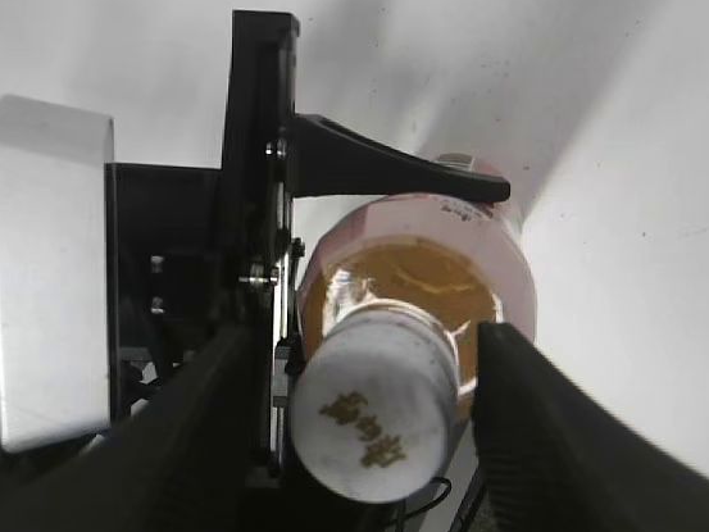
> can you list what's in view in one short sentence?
there's a black gripper, a rounded object with a white end and a shiny amber part, and a pale surface behind them.
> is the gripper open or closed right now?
partly open, around an object
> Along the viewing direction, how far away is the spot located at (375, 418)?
10.8 cm
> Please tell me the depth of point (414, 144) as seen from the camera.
31.9 cm
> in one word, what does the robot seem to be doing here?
grasping
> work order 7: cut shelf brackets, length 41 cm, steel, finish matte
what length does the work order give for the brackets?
41 cm
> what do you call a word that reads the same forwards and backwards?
a palindrome
